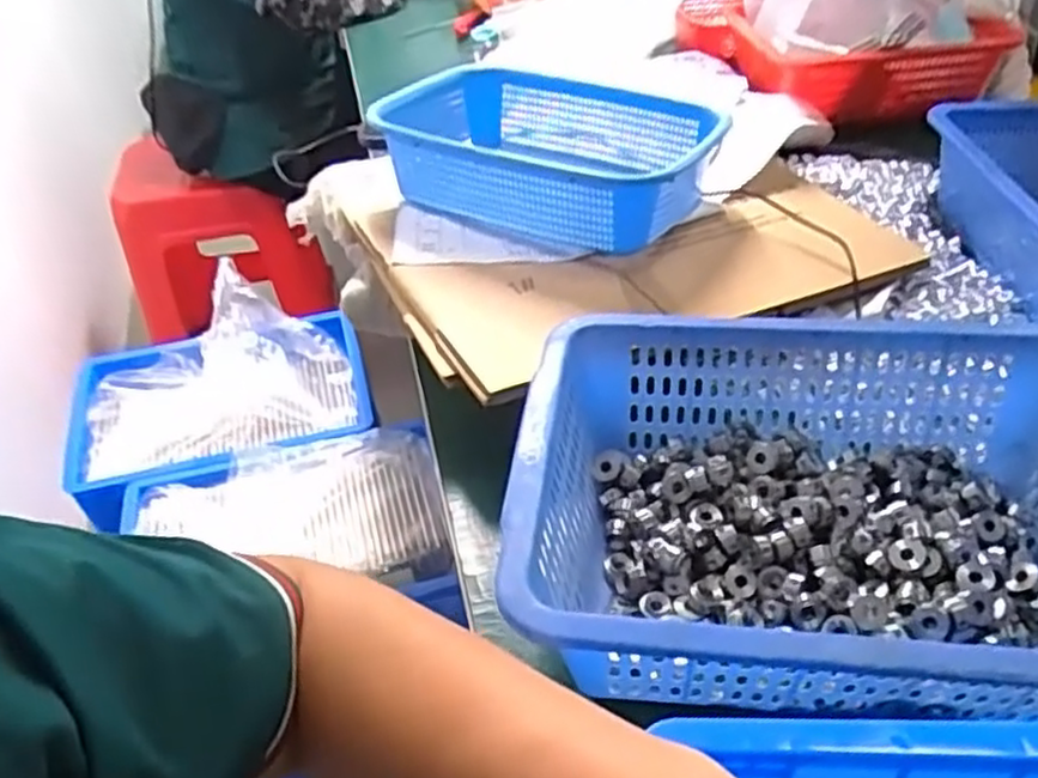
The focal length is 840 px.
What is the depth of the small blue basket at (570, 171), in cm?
74.8
